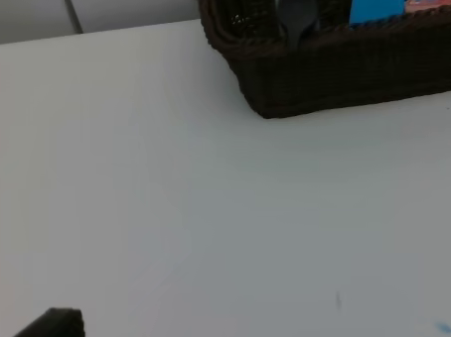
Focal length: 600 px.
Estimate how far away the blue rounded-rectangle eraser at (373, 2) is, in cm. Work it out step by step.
Real size ≈ 5.0 cm
Opposite edges: (352, 2), (404, 2)
Apparent size = 404 - 352 = 52 px
Distance from the camera = focal length × real size / apparent size = 600 × 5.0 / 52 = 57.7 cm
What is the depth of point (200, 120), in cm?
56.6
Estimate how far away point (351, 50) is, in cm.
48.9
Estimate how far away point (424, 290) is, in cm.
43.0
